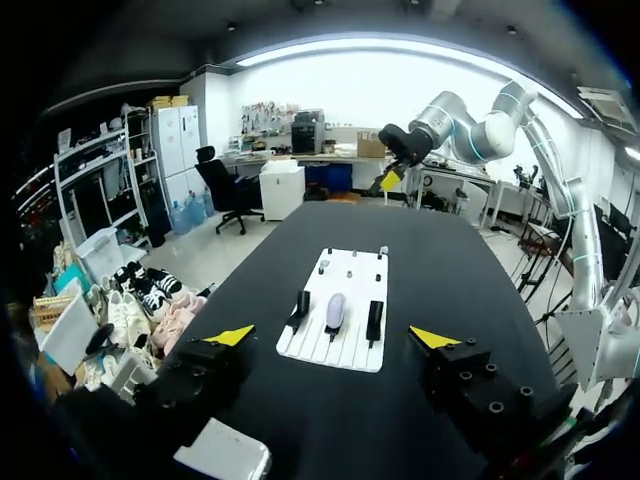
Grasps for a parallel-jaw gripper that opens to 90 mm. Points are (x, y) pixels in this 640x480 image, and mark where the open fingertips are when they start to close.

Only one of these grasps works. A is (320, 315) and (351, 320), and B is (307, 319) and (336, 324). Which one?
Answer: A

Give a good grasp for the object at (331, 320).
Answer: [[321, 317], [350, 321]]

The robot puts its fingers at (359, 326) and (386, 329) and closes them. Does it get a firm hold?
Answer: Yes

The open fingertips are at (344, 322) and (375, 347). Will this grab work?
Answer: No

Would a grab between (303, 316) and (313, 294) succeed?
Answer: No

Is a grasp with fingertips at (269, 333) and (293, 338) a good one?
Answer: No

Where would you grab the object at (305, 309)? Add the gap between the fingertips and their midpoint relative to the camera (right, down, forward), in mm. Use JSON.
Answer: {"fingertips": [[289, 313], [312, 318]], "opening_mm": 40, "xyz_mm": [-55, 105, 333]}

